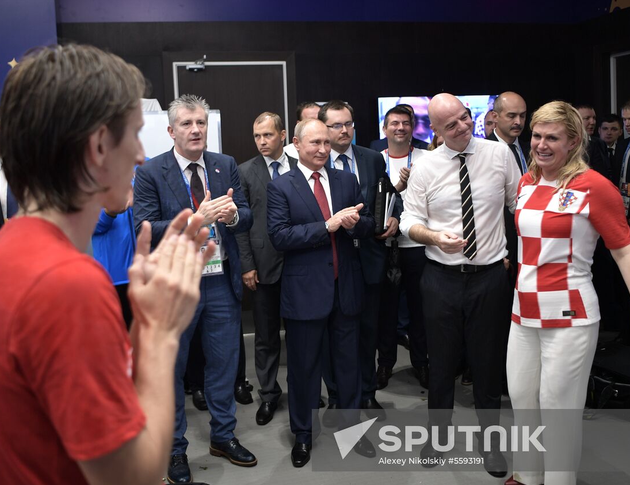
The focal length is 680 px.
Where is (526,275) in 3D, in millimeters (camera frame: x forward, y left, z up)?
(2638, -821, -126)

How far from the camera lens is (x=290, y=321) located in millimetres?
3327

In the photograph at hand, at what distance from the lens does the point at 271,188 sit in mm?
3318

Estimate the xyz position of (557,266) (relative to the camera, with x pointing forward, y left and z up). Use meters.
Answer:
(2.56, -0.92, -0.09)

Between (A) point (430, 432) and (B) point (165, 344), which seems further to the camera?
(A) point (430, 432)

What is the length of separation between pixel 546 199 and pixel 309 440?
163 centimetres

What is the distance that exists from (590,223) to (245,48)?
14.6ft

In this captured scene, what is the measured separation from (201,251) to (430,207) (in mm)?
2166

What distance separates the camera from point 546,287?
2564mm

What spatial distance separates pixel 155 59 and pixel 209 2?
0.74 meters

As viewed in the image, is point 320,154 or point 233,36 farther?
point 233,36

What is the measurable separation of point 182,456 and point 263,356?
0.99 meters

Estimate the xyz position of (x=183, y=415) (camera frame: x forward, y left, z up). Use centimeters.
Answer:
(313, 61, -80)

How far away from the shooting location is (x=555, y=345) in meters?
2.55

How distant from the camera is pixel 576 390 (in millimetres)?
2548

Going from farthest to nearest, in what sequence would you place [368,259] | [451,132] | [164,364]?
[368,259] > [451,132] > [164,364]

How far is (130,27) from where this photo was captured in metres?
6.04

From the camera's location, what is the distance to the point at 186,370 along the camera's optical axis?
14.1 ft

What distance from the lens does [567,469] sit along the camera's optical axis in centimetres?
259

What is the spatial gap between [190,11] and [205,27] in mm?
203

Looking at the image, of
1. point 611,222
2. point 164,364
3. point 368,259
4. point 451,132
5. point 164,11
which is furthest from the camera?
point 164,11

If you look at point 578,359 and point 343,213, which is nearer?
point 578,359

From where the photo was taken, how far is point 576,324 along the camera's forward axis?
251 cm
